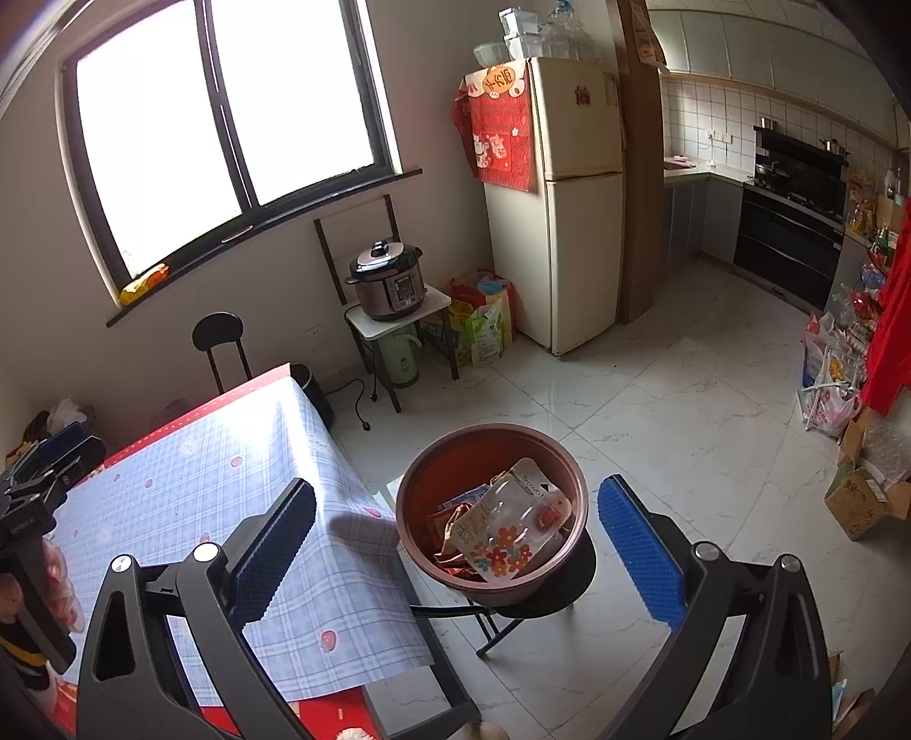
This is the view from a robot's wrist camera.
From the lens, the fridge is about 119 centimetres away.
The distance between the camera and the brown round bin comes out to 42 centimetres.
The pressure cooker measures 28 centimetres across.
The distance between the lens and the black chair is 100 centimetres.
By my estimate, the table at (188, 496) is 47 centimetres from the camera.
